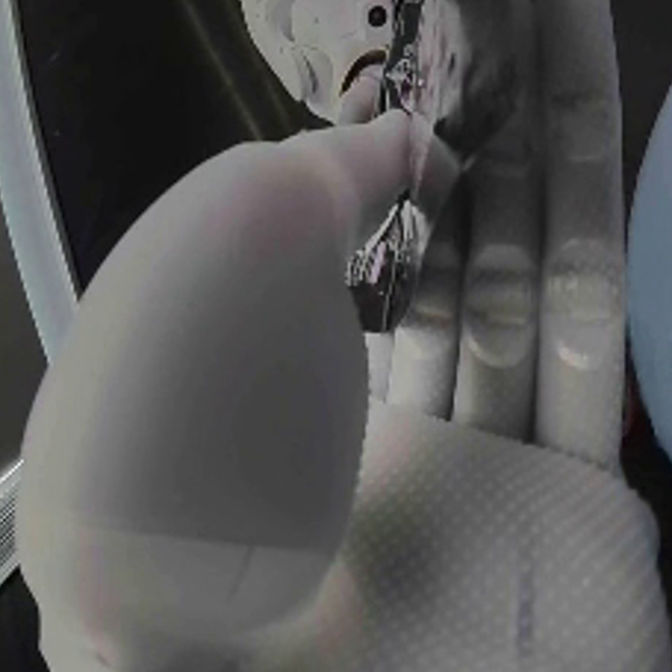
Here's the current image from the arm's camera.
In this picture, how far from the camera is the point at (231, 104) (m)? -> That's 1.232 m.
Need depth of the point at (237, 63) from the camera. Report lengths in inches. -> It's about 47.1 in away.
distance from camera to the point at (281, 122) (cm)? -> Depth: 122.7 cm.
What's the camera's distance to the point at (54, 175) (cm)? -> Looks like 140.8 cm.
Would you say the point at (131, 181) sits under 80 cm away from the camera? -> no
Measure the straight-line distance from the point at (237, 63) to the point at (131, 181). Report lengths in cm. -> Roughly 56.0 cm.
